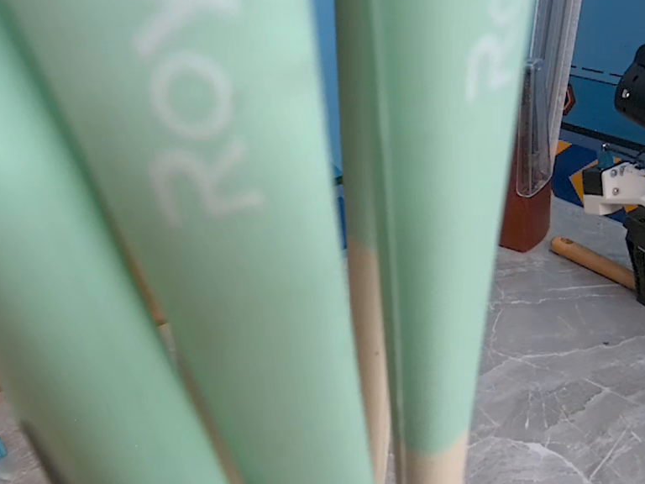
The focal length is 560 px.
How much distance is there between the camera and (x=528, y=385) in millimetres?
483

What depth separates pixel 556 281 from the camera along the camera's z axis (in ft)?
2.03

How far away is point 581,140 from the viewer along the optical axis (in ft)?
2.82

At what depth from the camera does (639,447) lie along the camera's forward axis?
417 millimetres

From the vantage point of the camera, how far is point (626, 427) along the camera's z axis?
435mm

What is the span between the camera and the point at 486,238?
0.06 meters

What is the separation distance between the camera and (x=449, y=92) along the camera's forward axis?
0.178 feet

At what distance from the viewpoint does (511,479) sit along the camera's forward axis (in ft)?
1.31
